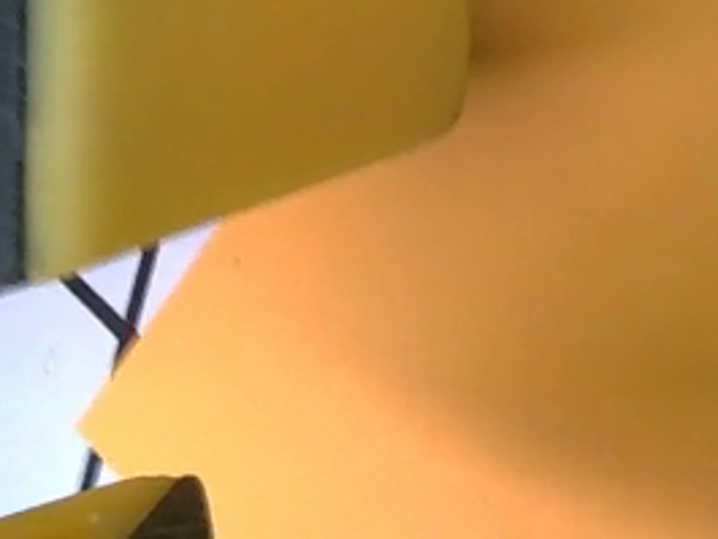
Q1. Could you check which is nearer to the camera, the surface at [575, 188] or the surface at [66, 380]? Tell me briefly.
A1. The surface at [575, 188], by the look of it.

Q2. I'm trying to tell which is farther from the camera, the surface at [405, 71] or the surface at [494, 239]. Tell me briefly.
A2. The surface at [494, 239] sits farther back.

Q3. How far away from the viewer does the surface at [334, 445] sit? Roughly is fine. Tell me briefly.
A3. I'd estimate 16 cm.

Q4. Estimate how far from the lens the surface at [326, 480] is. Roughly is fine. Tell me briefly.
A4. I'd estimate 16 cm.

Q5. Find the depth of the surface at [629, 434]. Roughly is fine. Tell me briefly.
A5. It's 12 cm away.

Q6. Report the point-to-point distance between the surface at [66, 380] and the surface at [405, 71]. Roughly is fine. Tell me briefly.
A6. Best guess: 13 cm.

